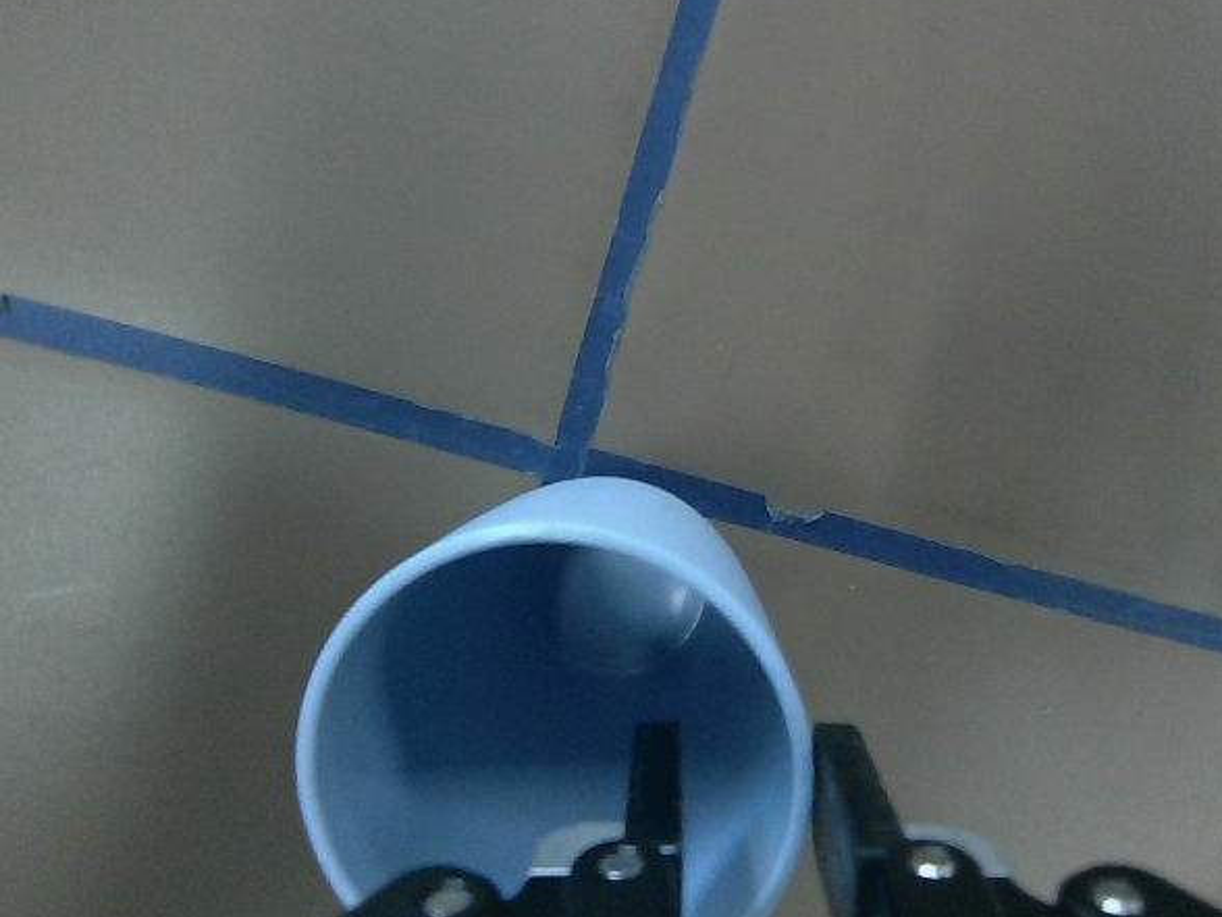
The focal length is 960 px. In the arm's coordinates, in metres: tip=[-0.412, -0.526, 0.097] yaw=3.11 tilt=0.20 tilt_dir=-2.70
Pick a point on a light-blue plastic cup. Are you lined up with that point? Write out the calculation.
Light-blue plastic cup: pixel (460, 768)
Going straight down, the gripper lands at: (665, 662)
Error right in the picture ≈ -0.048 m
Error up in the picture ≈ -0.003 m
Picture right, in the arm's axes = (cos(yaw), sin(yaw)) = (cos(3.11), sin(3.11)) = (-1.000, 0.032)
Picture up, in the arm's axes = (-sin(yaw), cos(yaw)) = (-0.032, -1.000)
Move = error right * picture right + error up * picture up = -0.048 * (-1.000, 0.032) + (-0.003) * (-0.032, -1.000) = (0.048, 0.001) m
Target = tip + move = (-0.412, -0.526) + (0.048, 0.001) = (-0.364, -0.525) m
Length of the move = sqrt(0.048^2 + 0.001^2) = 0.048 m
Lined up (within 0.02 m)? 0.048 >= 0.02, so no
